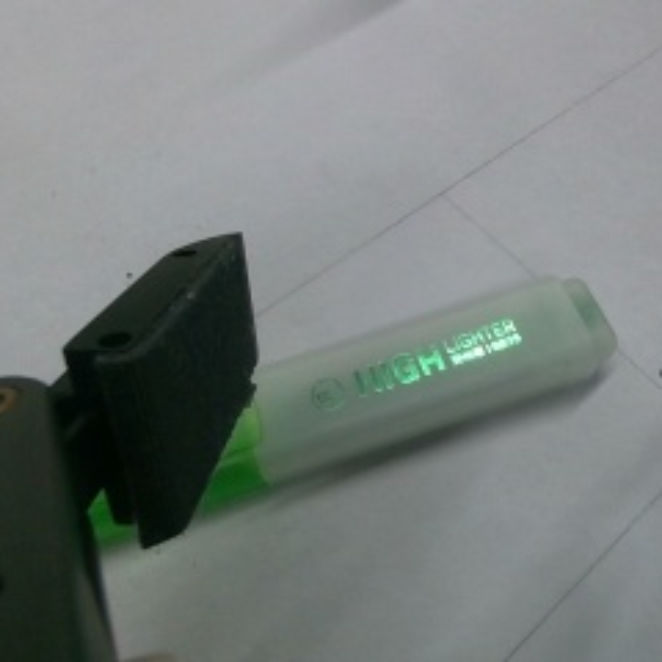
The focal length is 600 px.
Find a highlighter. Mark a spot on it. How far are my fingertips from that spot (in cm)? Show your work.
Where the fingertips would meet: at (448, 305), depth ≈ 10.8 cm
Highlighter: at (390, 384), depth ≈ 12.4 cm
Ahead = object depth − fingertip depth = 12.4 − 10.8 = 1.6 cm
Right of the fingertips ≈ -1.1 cm
Down from the fingertips ≈ 1.6 cm
Total distance = √(ahead² + right² + down²) = √(1.6² + (-1.1)² + 1.6²) = 2.5 cm
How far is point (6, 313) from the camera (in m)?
0.14
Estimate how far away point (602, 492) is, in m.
0.13
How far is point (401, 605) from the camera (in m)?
0.12
